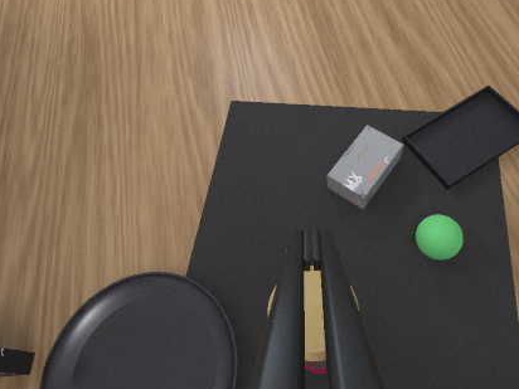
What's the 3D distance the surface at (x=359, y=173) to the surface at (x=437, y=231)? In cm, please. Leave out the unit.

8.9

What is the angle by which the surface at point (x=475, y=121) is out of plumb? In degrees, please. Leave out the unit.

90

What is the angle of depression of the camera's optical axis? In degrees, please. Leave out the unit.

63

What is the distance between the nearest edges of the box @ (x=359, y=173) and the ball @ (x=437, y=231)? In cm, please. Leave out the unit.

5.3

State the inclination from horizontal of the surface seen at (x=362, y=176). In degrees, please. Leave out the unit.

0

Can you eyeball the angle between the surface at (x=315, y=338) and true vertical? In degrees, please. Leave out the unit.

90

